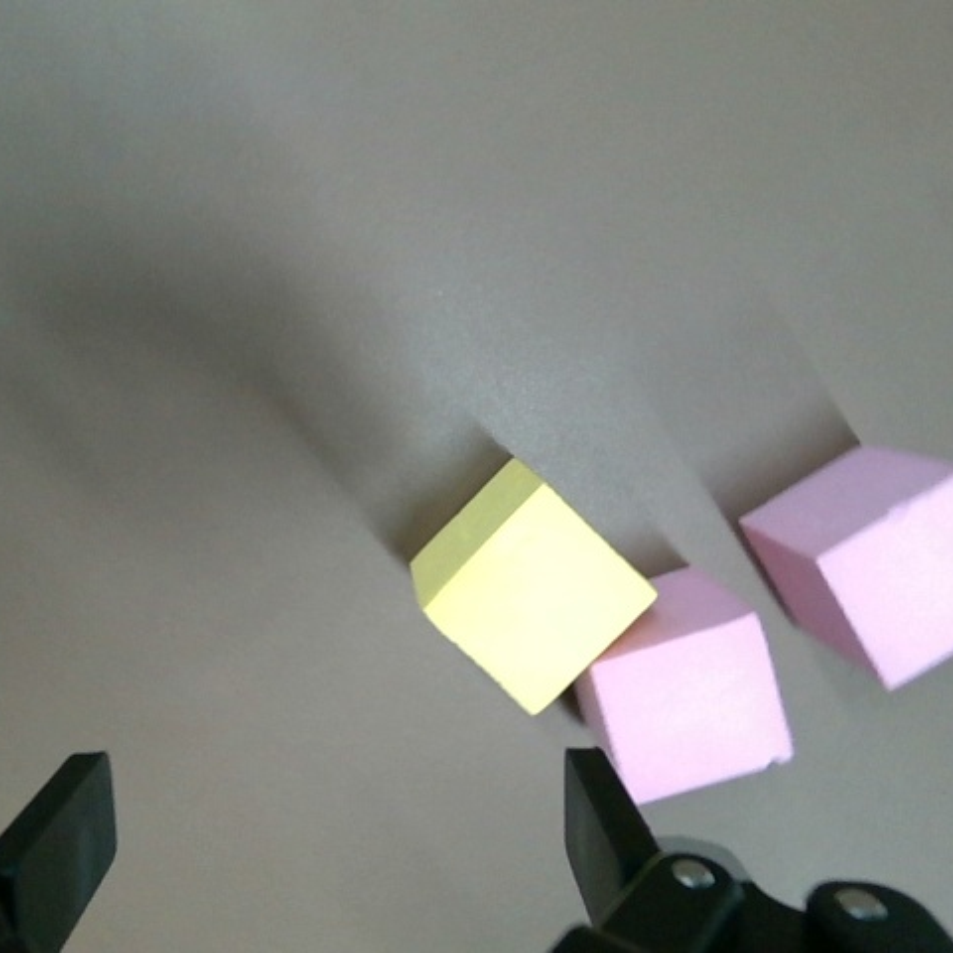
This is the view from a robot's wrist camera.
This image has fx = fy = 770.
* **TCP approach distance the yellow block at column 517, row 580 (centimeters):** 11.0
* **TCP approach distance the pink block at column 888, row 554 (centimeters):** 10.4
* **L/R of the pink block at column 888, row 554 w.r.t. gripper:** right
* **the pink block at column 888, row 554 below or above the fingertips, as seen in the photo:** above
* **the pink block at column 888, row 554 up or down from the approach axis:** up
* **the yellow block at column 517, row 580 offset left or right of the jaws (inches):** right 2.2
